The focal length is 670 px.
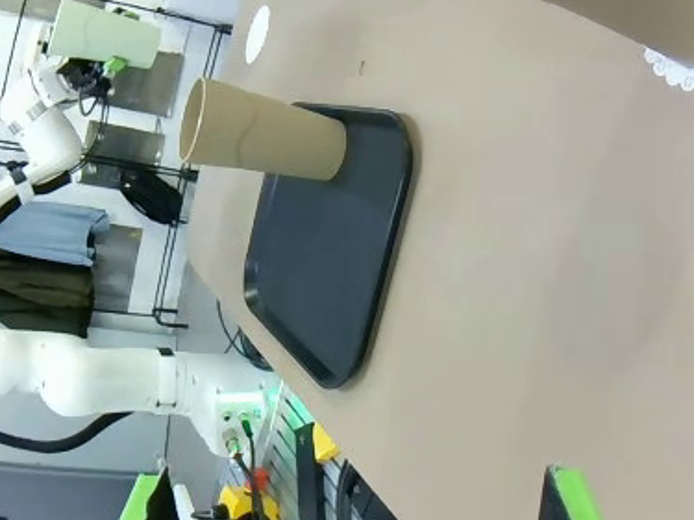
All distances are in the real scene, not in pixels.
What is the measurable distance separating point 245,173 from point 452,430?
2.018 ft

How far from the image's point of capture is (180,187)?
4391 millimetres

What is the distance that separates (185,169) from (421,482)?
13.477 feet

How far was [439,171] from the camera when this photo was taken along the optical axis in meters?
0.532

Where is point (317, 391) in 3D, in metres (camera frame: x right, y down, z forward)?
(-0.030, 0.132, 0.665)

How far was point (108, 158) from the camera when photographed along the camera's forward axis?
4.128 metres

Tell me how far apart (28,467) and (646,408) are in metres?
4.948

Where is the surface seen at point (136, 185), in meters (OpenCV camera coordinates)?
(-1.368, -0.491, 4.199)

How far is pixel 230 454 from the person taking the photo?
3.582ft

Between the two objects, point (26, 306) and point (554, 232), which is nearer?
point (554, 232)

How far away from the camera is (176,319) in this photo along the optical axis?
4.592 m

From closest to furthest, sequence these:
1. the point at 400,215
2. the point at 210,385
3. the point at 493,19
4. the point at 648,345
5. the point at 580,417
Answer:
1. the point at 648,345
2. the point at 580,417
3. the point at 493,19
4. the point at 400,215
5. the point at 210,385

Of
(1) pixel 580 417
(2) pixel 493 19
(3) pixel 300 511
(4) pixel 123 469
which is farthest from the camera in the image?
(4) pixel 123 469

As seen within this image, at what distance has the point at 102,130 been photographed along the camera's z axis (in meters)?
4.085

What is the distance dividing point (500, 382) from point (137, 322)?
14.294ft

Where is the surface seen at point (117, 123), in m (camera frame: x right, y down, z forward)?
(-1.481, -0.900, 4.116)

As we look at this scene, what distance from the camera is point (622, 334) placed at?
0.348 m

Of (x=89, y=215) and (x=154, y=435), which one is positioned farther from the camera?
(x=154, y=435)

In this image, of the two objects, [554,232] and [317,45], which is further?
[317,45]

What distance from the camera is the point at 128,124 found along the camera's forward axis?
163.31 inches

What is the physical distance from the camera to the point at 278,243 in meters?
0.810

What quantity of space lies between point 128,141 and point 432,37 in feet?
12.948

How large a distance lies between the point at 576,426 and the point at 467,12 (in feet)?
1.136
